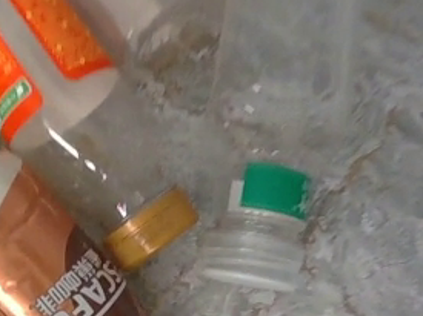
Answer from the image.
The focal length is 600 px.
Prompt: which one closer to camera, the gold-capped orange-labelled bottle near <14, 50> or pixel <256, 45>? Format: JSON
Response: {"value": "gold-capped orange-labelled bottle near <14, 50>"}

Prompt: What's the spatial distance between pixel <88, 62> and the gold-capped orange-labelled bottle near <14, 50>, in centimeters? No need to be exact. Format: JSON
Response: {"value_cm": 3}

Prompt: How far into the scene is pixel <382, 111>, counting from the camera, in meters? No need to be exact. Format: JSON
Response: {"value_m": 0.31}

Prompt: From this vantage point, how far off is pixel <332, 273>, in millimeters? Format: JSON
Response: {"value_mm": 284}

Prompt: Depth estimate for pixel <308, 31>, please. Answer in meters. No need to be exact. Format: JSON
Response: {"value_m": 0.32}

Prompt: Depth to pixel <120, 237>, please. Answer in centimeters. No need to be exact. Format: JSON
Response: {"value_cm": 24}

